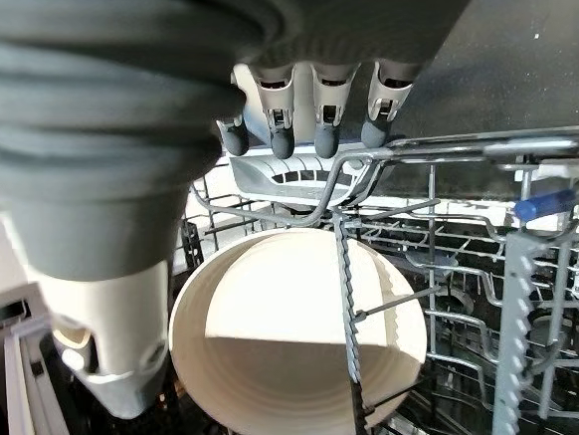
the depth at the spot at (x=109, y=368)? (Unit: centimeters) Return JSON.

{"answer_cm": 7.0}

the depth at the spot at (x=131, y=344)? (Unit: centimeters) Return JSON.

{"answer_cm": 6.9}

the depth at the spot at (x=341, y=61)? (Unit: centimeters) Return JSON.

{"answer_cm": 8.8}

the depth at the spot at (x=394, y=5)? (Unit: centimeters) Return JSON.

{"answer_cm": 6.9}

